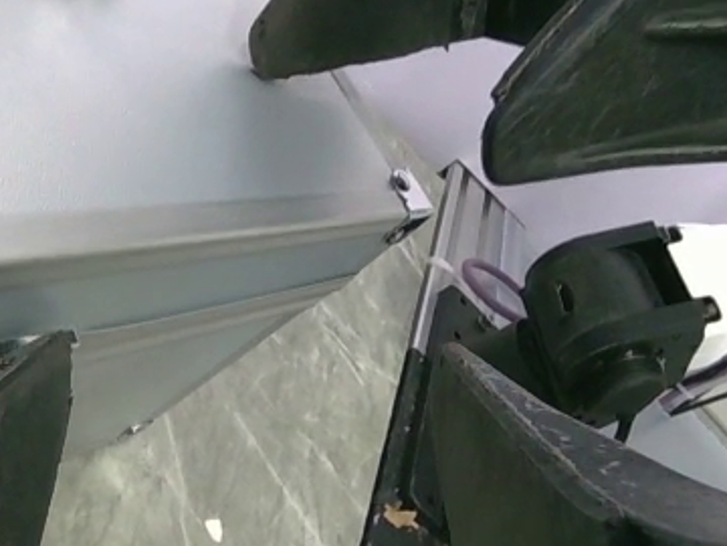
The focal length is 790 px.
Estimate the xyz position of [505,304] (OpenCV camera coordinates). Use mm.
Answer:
(104, 23, 602)

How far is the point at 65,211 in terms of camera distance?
0.129 meters

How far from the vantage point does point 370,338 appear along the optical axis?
476mm

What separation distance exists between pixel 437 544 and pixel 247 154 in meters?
0.292

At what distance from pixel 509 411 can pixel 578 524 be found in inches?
1.25

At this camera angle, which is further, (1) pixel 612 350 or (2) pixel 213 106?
(1) pixel 612 350

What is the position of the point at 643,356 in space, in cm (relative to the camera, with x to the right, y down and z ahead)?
(13.5, 4.1, 40.0)

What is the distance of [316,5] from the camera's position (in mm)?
200

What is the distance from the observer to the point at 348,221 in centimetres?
19.6

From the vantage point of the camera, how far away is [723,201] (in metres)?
0.725

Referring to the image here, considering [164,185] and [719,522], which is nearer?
[719,522]

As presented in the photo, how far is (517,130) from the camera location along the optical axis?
130 millimetres

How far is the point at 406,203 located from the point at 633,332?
0.697ft

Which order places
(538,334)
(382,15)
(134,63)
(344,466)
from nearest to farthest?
(134,63), (382,15), (344,466), (538,334)

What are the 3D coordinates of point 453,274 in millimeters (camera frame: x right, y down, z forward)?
(65, 1, 593)

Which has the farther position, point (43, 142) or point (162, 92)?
point (162, 92)

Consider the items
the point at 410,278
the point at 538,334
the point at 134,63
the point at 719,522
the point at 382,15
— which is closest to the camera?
the point at 719,522

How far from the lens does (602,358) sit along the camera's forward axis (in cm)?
40.1

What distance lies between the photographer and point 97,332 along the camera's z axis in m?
0.161

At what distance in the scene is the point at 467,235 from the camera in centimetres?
65.5

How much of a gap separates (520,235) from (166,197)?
61.0cm

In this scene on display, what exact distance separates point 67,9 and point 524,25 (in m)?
0.125

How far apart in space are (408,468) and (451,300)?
16.0cm
